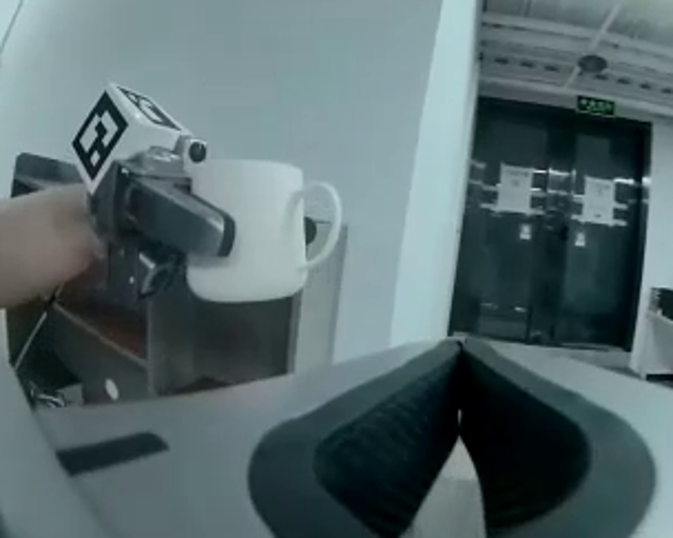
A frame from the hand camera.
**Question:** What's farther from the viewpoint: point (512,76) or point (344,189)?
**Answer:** point (512,76)

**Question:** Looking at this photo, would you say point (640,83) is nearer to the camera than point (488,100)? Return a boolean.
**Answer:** True

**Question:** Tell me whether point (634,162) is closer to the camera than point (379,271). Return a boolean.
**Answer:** False

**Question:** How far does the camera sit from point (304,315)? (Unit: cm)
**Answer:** 49

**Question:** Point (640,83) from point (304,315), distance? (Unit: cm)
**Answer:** 333

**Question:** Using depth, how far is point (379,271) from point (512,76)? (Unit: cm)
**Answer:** 277

